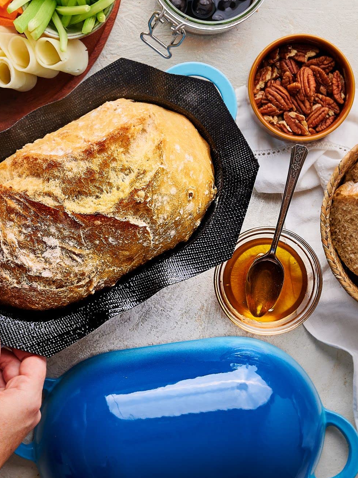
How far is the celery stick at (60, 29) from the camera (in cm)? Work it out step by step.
Edges: (54, 10), (65, 51)
Physical size across the line of sight ~ 4.0 cm
Apparent size = sqrt((65 - 54)**2 + (51 - 10)**2) = 42 px
Focal length ~ 1190 px
Distance from the camera = focal length * physical size / apparent size = 1190 * 4.0 / 42 = 113.3 cm
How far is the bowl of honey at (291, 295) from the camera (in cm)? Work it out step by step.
Edges: (213, 279), (322, 279)
Physical size across the line of sight ~ 10.5 cm
Apparent size = 322 - 213 = 109 px
Distance from the camera = focal length * physical size / apparent size = 1190 * 10.5 / 109 = 114.6 cm
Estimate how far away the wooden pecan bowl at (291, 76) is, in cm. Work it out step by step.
Edges: (300, 34), (300, 143)
Physical size across the line of sight ~ 10.4 cm
Apparent size = 143 - 34 = 109 px
Distance from the camera = focal length * physical size / apparent size = 1190 * 10.4 / 109 = 113.5 cm
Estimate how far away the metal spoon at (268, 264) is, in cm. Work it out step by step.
Edges: (294, 146), (259, 316)
Physical size across the line of sight ~ 16.7 cm
Apparent size = sqrt((294 - 259)**2 + (316 - 146)**2) = 174 px
Distance from the camera = focal length * physical size / apparent size = 1190 * 16.7 / 174 = 114.2 cm
